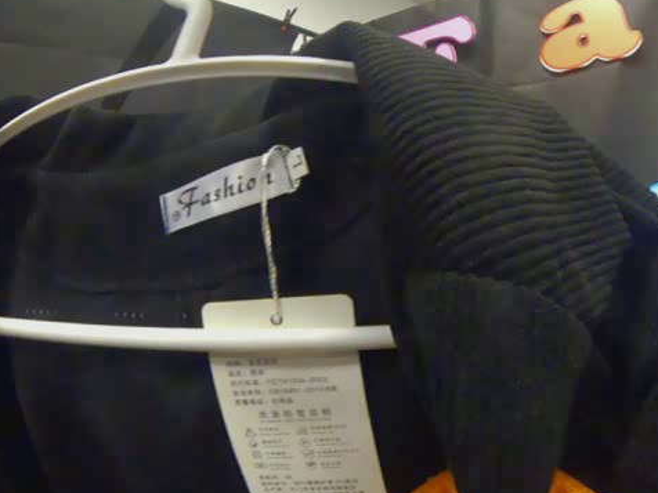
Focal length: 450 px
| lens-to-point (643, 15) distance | 64.5 centimeters |
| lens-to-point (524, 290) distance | 8.2 centimeters |
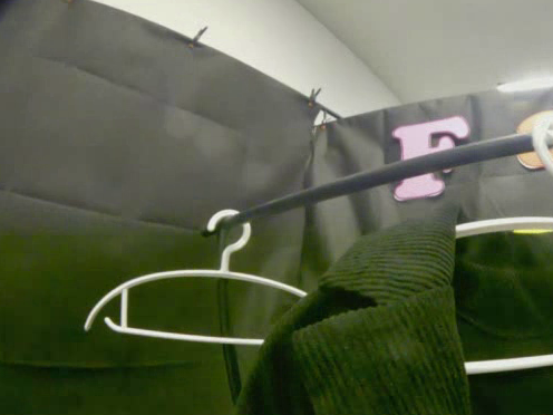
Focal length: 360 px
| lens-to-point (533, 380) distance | 17.0 centimeters |
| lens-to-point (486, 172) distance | 99.2 centimeters |
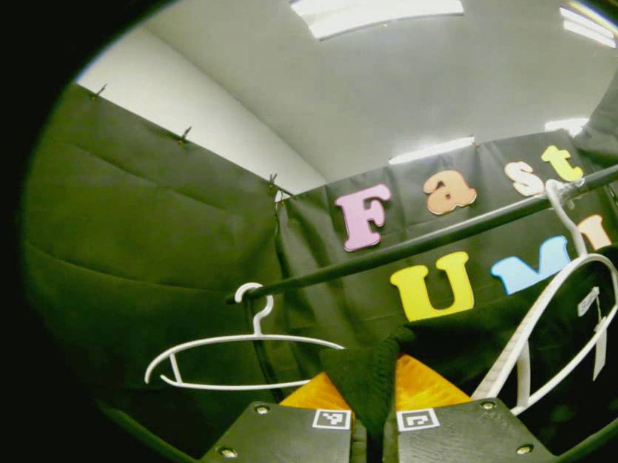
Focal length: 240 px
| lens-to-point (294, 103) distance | 216.0 centimeters |
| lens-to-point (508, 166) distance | 79.3 centimeters |
